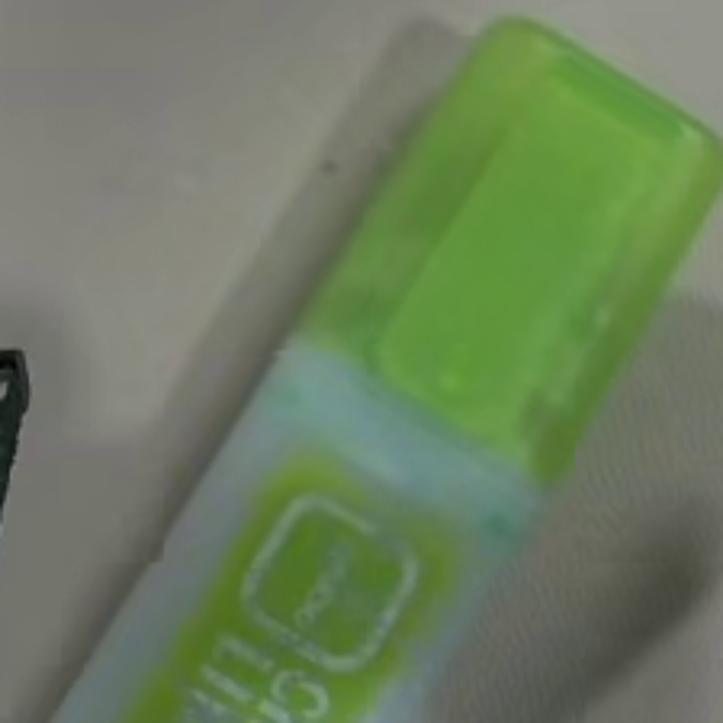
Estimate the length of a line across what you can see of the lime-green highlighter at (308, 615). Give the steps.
Physical size ≈ 2.5 cm
Edges: (171, 534), (428, 687)
Size in the image = √((428 - 171)² + (687 - 534)²) = 299 px
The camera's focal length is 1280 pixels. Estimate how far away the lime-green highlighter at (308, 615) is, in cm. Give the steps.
Distance = focal length × physical size / size in the image = 1280 × 2.5 / 299 = 10.7 cm
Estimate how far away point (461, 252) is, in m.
0.111
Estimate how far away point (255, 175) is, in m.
0.128
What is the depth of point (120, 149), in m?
0.128
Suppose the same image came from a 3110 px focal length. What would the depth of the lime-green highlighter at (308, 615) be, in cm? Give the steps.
Distance = focal length × physical size / size in the image = 3110 × 2.5 / 299 = 26.0 cm
